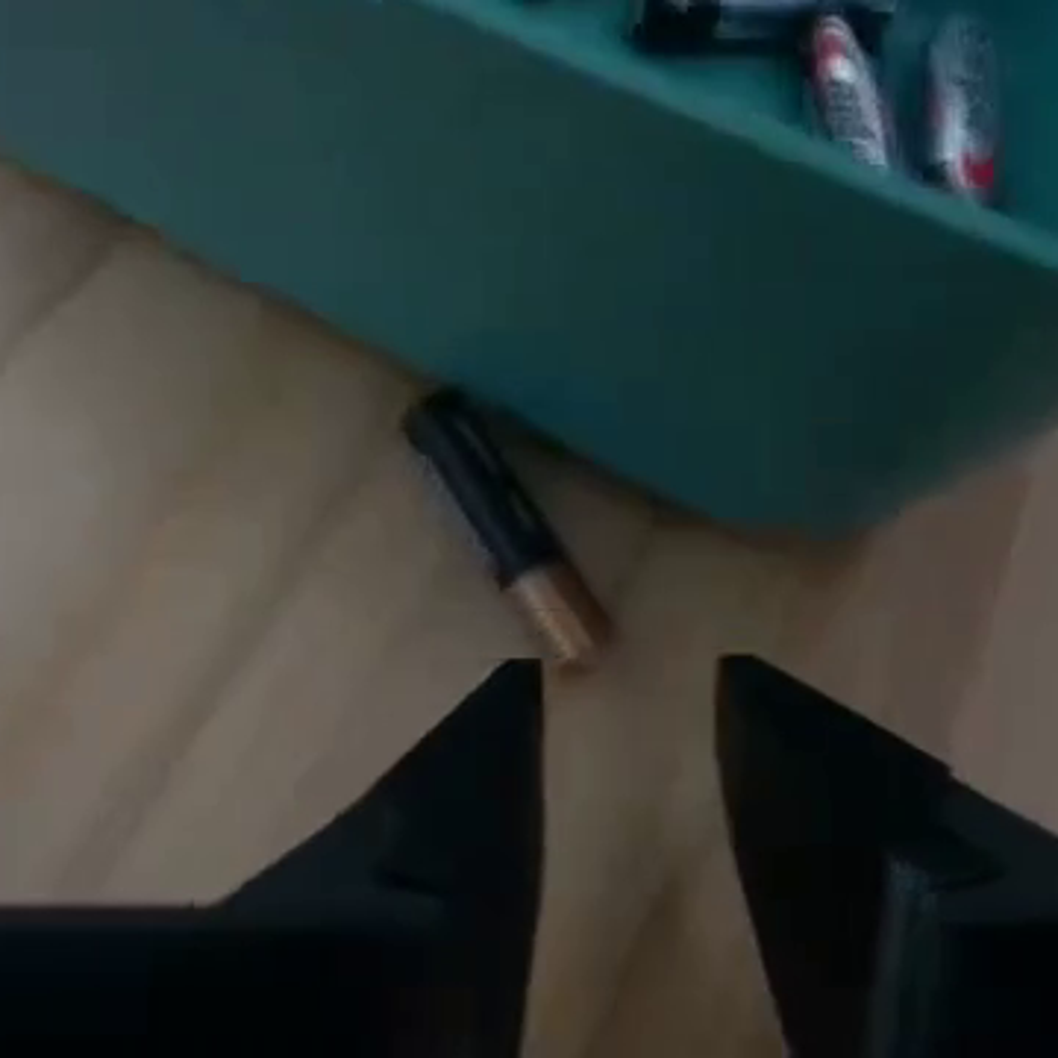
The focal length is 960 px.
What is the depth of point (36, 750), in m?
0.119
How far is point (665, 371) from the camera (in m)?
0.097
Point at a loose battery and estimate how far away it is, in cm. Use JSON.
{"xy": [501, 530], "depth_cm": 12.8}
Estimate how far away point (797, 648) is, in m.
0.134
